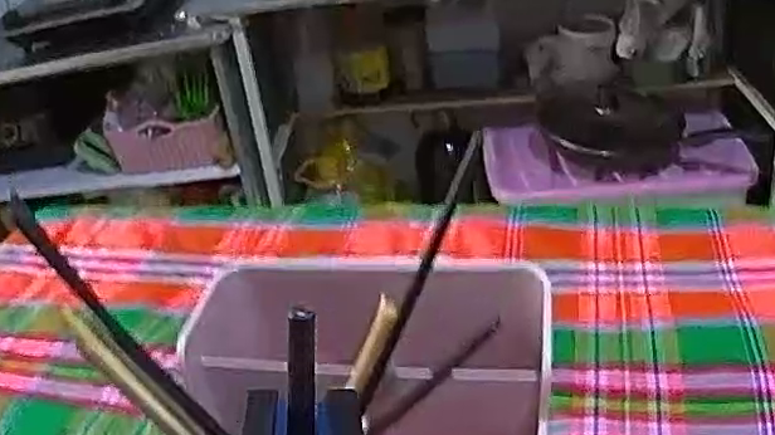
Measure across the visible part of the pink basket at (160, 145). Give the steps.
Actual size ≈ 23.2 cm
Opposite edges: (111, 150), (228, 140)
Size in pixels = √((228 - 111)² + (150 - 140)²) = 117 px
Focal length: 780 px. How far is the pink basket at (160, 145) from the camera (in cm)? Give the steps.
Depth = focal length · actual size / size in pixels = 780 · 23.2 / 117 = 154.7 cm
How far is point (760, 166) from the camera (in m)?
1.350
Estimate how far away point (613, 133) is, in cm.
135.2
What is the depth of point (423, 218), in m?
0.641
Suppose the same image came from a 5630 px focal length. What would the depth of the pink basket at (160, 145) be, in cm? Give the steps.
Depth = focal length · actual size / size in pixels = 5630 · 23.2 / 117 = 1116.4 cm
